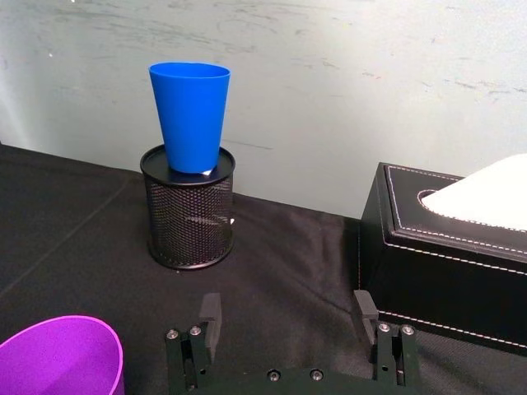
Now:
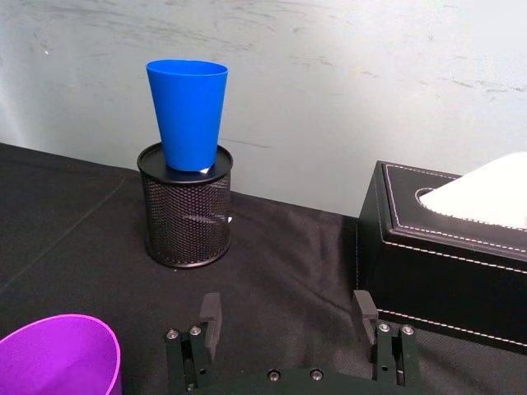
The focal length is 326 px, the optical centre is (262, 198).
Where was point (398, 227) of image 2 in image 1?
[400, 229]
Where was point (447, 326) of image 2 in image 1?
[449, 328]
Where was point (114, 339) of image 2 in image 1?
[116, 340]
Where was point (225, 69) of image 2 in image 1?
[227, 71]
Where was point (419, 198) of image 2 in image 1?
[421, 200]
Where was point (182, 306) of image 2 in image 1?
[184, 307]
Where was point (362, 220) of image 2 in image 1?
[364, 221]
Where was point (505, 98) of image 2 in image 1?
[508, 99]
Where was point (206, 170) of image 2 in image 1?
[208, 172]
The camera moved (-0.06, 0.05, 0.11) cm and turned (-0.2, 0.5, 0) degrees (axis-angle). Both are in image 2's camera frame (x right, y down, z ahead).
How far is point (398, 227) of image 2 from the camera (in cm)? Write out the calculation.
Match in image 1: (400, 229)
Lens distortion: small
Corrected for the turn = (400, 229) rotated by (0.2, -0.5, 0) degrees = (397, 228)
Shift in x = 397 - 398 = -1 px, too small to triangulate
Depth by eye: about 24.2 cm
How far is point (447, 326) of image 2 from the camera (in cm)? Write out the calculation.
Match in image 1: (449, 328)
Lens distortion: small
Corrected for the turn = (449, 328) rotated by (0.2, -0.5, 0) degrees = (445, 326)
Shift in x = 445 - 447 = -2 px, too small to triangulate
Depth by eye: about 26.8 cm
